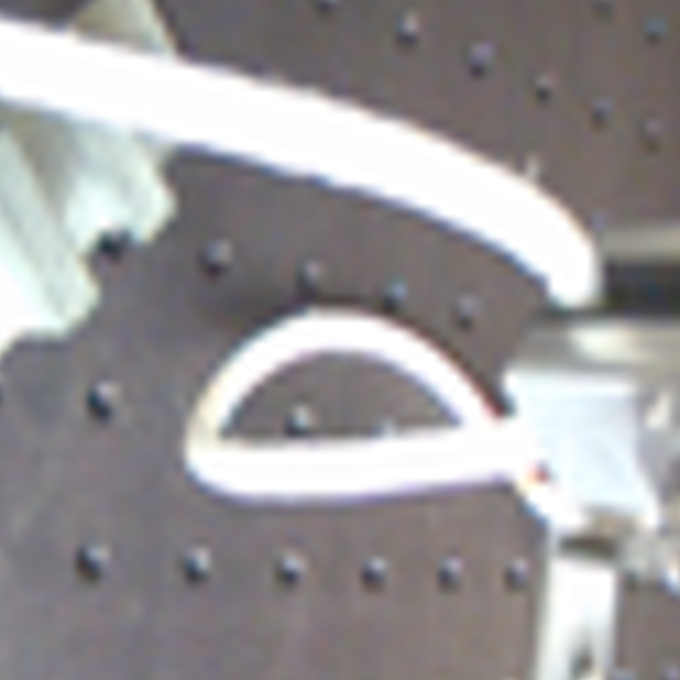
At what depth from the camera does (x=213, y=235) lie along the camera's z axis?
246 mm

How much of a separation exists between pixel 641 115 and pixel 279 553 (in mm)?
159

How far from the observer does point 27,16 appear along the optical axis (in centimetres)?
21.9

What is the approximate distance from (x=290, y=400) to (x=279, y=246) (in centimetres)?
2.6

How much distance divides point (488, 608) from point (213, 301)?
102mm

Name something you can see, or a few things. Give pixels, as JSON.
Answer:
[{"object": "cable", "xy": [301, 137]}]

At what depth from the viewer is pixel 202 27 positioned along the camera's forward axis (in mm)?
244

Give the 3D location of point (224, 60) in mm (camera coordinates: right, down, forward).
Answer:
(-25, -46, 248)

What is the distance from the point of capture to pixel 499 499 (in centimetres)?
30.0

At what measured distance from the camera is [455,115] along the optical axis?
0.29 m

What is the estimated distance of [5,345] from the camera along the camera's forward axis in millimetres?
216

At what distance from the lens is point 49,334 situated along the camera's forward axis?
222 millimetres

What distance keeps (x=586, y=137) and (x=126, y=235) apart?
0.15 meters

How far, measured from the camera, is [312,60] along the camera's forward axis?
26.2 cm

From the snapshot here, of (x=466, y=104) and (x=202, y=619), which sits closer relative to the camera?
(x=202, y=619)

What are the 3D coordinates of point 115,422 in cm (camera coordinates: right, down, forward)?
(-4.6, 1.3, 23.2)

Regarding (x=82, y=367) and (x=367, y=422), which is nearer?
(x=82, y=367)

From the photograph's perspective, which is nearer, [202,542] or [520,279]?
[202,542]
